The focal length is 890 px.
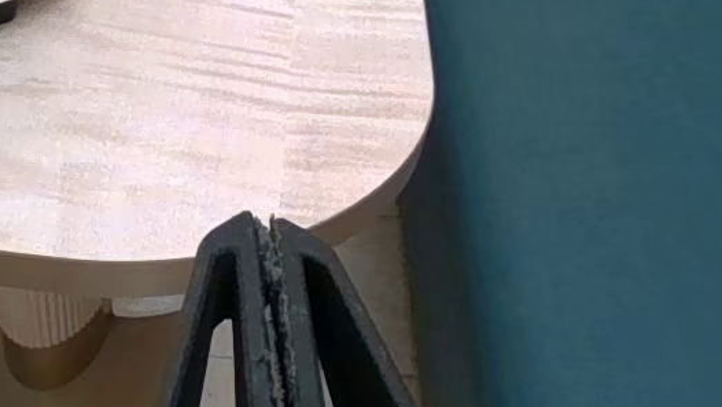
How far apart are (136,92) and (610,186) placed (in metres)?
0.566

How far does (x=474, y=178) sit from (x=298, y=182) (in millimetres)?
498

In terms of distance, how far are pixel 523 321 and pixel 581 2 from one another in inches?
20.92

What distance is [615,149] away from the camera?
0.942 m

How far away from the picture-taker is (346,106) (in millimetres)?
466

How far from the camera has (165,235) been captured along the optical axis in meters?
0.380

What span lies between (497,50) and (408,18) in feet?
1.755

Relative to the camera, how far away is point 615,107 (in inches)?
39.14

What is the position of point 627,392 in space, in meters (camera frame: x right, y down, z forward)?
(0.199, 0.146, 0.717)

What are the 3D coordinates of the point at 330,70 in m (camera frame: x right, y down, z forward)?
(-0.019, -0.070, 0.488)

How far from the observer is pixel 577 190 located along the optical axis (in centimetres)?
88.7

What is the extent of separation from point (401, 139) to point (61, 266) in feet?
0.593

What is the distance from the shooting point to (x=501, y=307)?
0.778 m

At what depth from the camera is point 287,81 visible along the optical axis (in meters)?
0.475

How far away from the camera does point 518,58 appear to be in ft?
3.430

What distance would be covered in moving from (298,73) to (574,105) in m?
0.566

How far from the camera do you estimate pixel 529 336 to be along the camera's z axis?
747 millimetres

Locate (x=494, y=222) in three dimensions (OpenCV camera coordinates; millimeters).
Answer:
(116, 19, 845)
